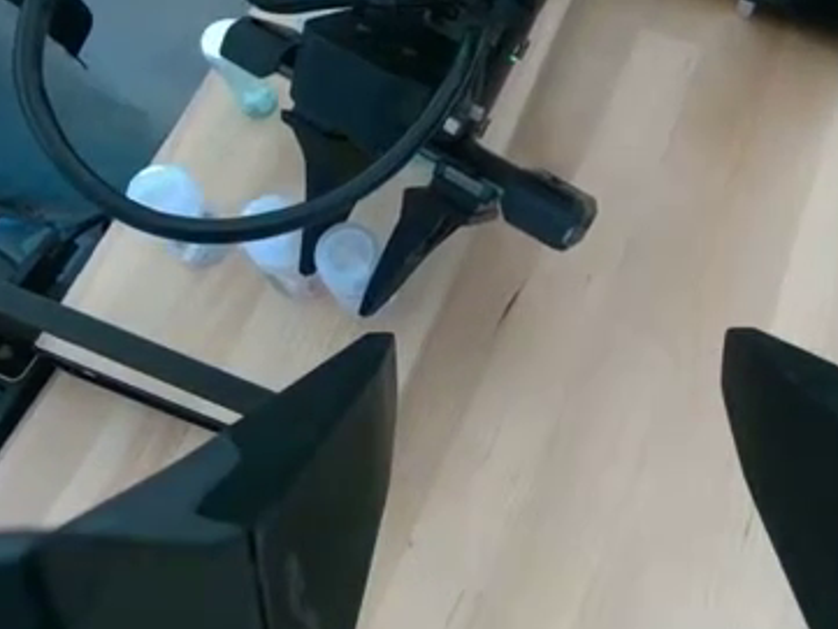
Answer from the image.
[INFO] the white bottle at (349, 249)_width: 0.028m
